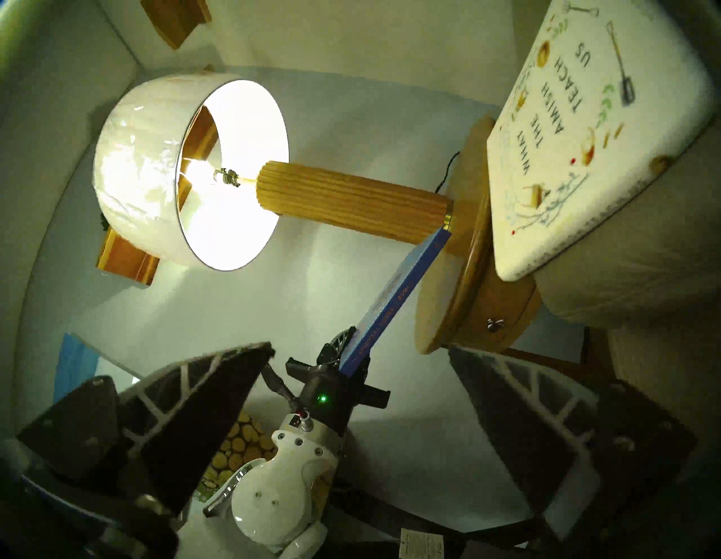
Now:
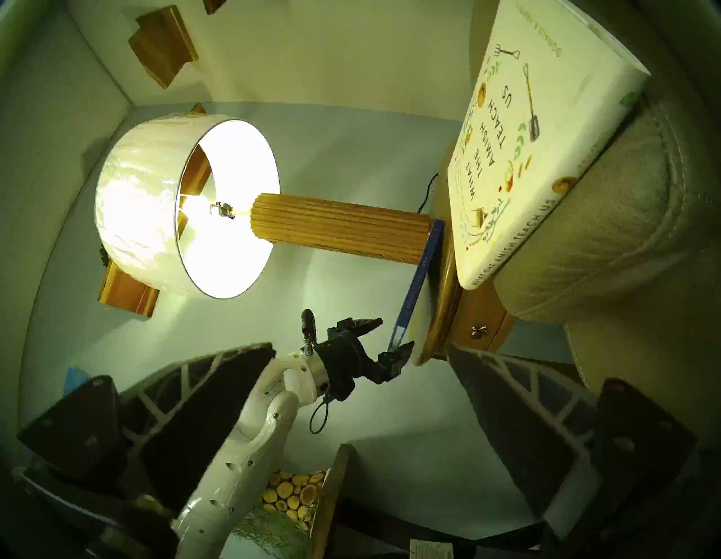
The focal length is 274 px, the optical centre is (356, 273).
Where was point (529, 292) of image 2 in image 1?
[587, 291]
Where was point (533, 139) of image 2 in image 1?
[626, 103]
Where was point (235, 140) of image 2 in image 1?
[244, 101]
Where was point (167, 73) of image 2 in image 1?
[178, 34]
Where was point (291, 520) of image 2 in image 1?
hidden
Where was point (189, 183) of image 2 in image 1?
[196, 148]
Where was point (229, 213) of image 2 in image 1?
[234, 181]
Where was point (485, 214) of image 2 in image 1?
[546, 192]
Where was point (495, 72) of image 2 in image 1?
[564, 29]
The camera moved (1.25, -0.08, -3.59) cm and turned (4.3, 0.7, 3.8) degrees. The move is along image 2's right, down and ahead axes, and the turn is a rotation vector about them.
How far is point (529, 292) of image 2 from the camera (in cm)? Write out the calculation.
Match in image 1: (587, 291)
Lens distortion: too large to triangulate
Depth ~ 17.2 cm
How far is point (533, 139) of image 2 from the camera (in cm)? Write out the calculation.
Match in image 1: (626, 103)
Lens distortion: too large to triangulate
Depth ~ 11.7 cm
